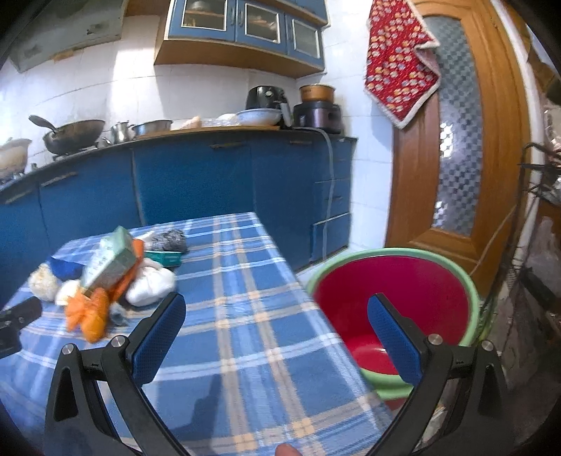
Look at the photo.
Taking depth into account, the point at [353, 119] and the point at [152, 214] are 1279 mm apart.
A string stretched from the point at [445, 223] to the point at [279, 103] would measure 1119 mm.
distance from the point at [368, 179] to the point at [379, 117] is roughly 414 mm
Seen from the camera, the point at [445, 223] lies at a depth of 917 mm.
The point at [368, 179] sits 1277 mm from the camera.
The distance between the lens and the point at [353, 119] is 1215 mm.
